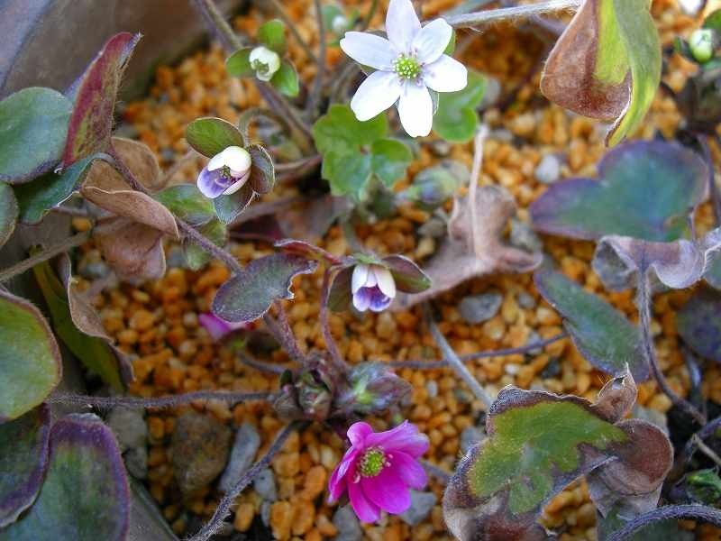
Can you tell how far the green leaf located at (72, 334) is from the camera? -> The green leaf located at (72, 334) lies at roughly 25cm from the camera.
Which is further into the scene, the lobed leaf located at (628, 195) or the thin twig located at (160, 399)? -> Looking at the lobed leaf located at (628, 195) and the thin twig located at (160, 399), the one further back is the lobed leaf.
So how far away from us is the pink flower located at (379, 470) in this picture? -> The range from the camera to the pink flower located at (379, 470) is 24cm.
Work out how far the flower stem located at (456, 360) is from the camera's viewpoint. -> The camera is separated from the flower stem located at (456, 360) by 27cm.
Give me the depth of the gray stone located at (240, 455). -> From the lens, the gray stone located at (240, 455) is about 27cm away.
